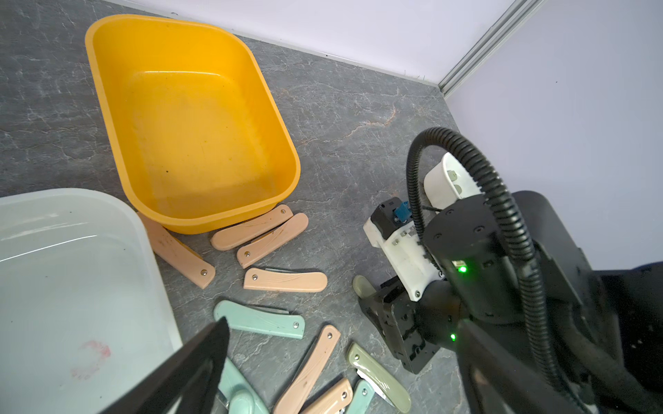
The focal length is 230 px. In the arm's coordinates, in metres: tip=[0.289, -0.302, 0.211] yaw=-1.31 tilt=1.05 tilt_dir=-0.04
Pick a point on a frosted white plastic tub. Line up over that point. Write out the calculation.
Frosted white plastic tub: at (71, 268)
Spot straight below the gripper: (253, 339)
Offset right in the picture ≈ -0.166 m
Offset up in the picture ≈ 0.053 m
Picture right, in the arm's axes = (cos(yaw), sin(yaw)) = (cos(-1.31), sin(-1.31)) = (0.258, -0.966)
Picture up, in the arm's axes = (-sin(yaw), cos(yaw)) = (0.966, 0.258)
Move = offset right × picture right + offset up × picture up = -0.166 × (0.258, -0.966) + 0.053 × (0.966, 0.258) = (0.008, 0.174) m
Goal = tip + move = (0.289, -0.302) + (0.008, 0.174) = (0.297, -0.128) m
Length of the move = √(0.008² + 0.174²) = 0.174 m
Lined up to begin with (within 0.02 m)? 0.174 ≥ 0.02, so no
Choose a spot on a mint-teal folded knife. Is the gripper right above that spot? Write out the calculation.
Mint-teal folded knife: at (258, 319)
Spot straight below the gripper: (253, 339)
Offset right in the picture ≈ 0.001 m
Offset up in the picture ≈ 0.017 m
Picture right, in the arm's axes = (cos(yaw), sin(yaw)) = (cos(-1.31), sin(-1.31)) = (0.258, -0.966)
Picture up, in the arm's axes = (-sin(yaw), cos(yaw)) = (0.966, 0.258)
Move = offset right × picture right + offset up × picture up = 0.001 × (0.258, -0.966) + 0.017 × (0.966, 0.258) = (0.017, 0.003) m
Goal = tip + move = (0.289, -0.302) + (0.017, 0.003) = (0.306, -0.299) m
Length of the move = √(0.017² + 0.003²) = 0.017 m
Lined up (within 0.02 m)? 0.017 < 0.02, so yes
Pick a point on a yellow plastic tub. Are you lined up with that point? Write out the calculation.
Yellow plastic tub: at (201, 136)
Spot straight below the gripper: (253, 339)
Offset right in the picture ≈ -0.102 m
Offset up in the picture ≈ 0.220 m
Picture right, in the arm's axes = (cos(yaw), sin(yaw)) = (cos(-1.31), sin(-1.31)) = (0.258, -0.966)
Picture up, in the arm's axes = (-sin(yaw), cos(yaw)) = (0.966, 0.258)
Move = offset right × picture right + offset up × picture up = -0.102 × (0.258, -0.966) + 0.220 × (0.966, 0.258) = (0.186, 0.155) m
Goal = tip + move = (0.289, -0.302) + (0.186, 0.155) = (0.475, -0.147) m
Length of the move = √(0.186² + 0.155²) = 0.242 m
Lined up (within 0.02 m)? 0.242 ≥ 0.02, so no
